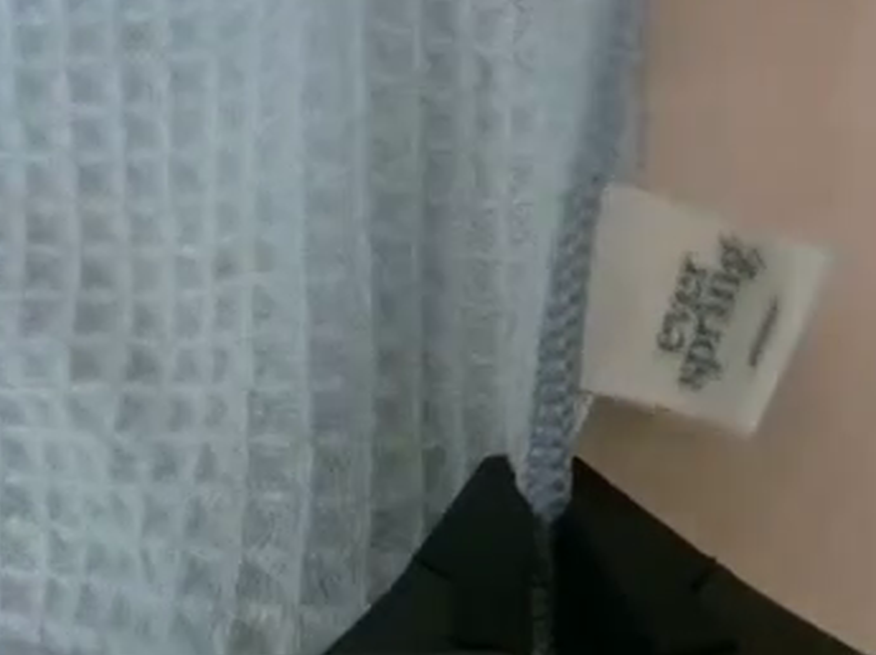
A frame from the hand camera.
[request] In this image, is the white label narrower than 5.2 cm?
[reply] Yes.
